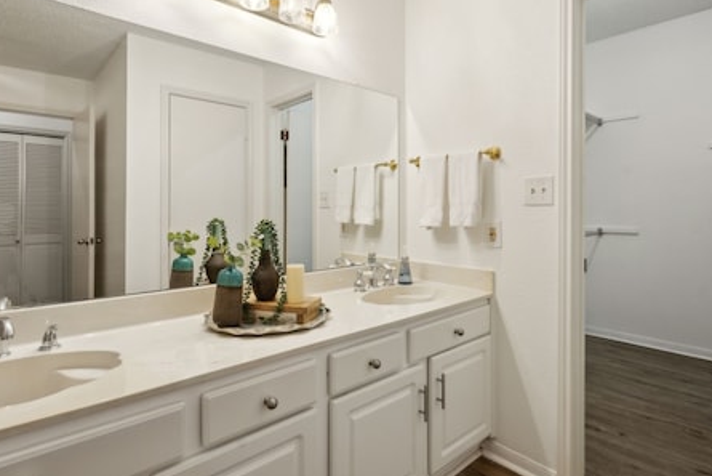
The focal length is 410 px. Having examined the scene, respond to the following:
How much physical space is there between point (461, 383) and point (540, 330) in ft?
1.31

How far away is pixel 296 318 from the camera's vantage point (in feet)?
4.51

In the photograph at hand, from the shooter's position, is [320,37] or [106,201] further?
[320,37]

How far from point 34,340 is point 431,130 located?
5.97 feet

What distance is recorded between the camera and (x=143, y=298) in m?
1.42

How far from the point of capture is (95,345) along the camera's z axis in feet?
3.95

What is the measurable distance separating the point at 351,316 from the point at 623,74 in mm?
3290

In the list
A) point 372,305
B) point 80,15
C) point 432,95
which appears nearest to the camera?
point 80,15

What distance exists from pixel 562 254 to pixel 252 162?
1324 millimetres

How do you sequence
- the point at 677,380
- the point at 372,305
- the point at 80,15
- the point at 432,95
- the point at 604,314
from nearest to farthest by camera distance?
the point at 80,15 < the point at 372,305 < the point at 432,95 < the point at 677,380 < the point at 604,314

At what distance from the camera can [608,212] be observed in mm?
3504

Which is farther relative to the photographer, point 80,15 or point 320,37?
point 320,37

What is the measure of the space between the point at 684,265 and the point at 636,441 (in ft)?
5.70

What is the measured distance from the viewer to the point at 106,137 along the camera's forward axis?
1.35 metres

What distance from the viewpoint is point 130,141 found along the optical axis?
1.40 meters

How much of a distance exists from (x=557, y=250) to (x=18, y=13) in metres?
1.99

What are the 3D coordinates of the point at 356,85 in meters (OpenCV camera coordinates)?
(0.00, -0.77, 2.03)

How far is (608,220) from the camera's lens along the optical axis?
3.51 meters

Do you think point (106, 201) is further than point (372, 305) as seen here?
No

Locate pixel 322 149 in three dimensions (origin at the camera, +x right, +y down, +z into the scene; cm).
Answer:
(-16, -43, 196)

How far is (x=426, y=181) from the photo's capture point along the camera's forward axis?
2.11 m

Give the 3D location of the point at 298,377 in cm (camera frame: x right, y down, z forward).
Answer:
(-16, 39, 119)

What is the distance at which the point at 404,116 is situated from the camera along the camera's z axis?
227cm
